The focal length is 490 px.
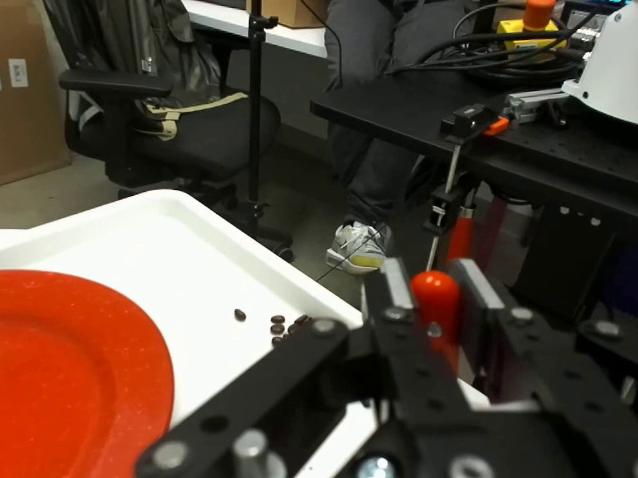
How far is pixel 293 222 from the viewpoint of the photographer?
192.0 centimetres

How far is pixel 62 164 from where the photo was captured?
1991 millimetres

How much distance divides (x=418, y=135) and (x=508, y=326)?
403 mm

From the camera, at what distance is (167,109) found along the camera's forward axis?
1.31 metres

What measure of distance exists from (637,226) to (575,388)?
367 mm

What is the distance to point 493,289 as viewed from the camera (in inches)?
5.65

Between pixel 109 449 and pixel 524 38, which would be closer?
pixel 109 449

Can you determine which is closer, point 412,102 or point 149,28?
point 412,102

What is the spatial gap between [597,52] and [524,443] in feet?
1.79

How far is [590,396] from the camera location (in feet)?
0.30

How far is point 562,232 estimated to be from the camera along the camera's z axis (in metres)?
0.52

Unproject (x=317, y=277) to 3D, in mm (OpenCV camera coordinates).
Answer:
(-5, 133, 1663)

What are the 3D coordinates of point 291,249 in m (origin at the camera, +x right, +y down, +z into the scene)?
(-0.101, 0.038, 1.796)

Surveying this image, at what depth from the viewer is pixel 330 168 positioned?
7.719 ft

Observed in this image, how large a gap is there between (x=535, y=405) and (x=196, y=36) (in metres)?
1.53

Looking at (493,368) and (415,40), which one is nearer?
(493,368)

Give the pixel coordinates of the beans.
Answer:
(278, 328)

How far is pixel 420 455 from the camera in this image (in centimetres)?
7.6
